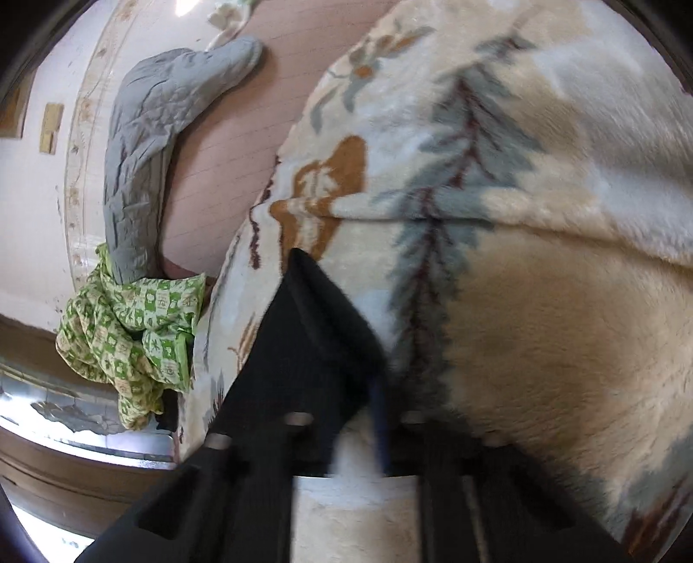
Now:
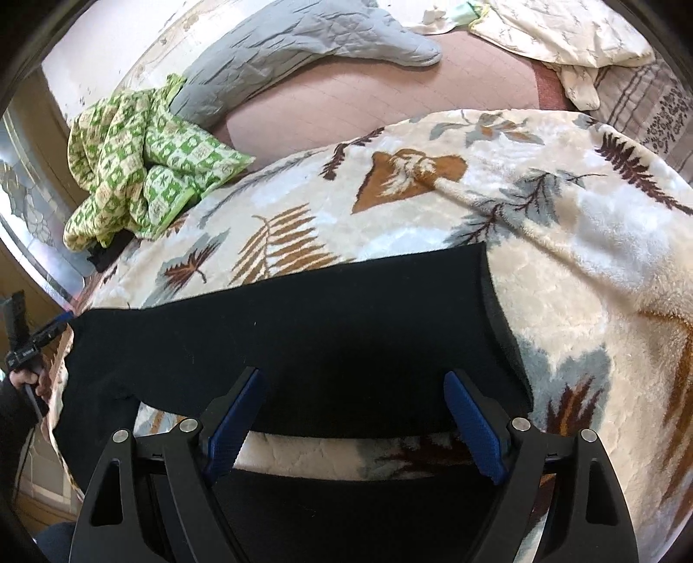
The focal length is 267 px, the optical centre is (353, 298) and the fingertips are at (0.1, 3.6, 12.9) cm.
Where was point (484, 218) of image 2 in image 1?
[422, 227]
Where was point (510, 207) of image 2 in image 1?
[442, 184]
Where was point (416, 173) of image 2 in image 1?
[311, 211]
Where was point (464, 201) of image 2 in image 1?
[380, 217]
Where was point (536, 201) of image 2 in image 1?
[483, 129]
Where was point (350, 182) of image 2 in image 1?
[271, 263]
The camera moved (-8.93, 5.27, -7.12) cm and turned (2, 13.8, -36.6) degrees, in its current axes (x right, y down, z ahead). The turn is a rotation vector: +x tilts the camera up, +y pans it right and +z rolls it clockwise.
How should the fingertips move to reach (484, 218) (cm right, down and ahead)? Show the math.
In image 1: (422, 227)
Lens distortion: too large to triangulate
Depth: about 19.1 cm
Right of the camera: about 10.6 cm
Down from the camera: about -6.5 cm
Offset = (right, down, depth) - fingertips = (10.6, -6.5, 19.1) - (0.1, 3.6, 12.9) = (10.5, -10.1, 6.2) cm
If I closed now, would that point be between the fingertips? no
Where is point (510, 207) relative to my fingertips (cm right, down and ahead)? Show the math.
In image 1: (442, 184)
Lens distortion: too large to triangulate
Depth: about 17.9 cm
Right of the camera: about 12.6 cm
Down from the camera: about -7.3 cm
Offset = (right, down, depth) - fingertips = (12.6, -7.3, 17.9) - (0.1, 3.6, 12.9) = (12.5, -10.9, 5.0) cm
If I closed now, would that point be between the fingertips? no
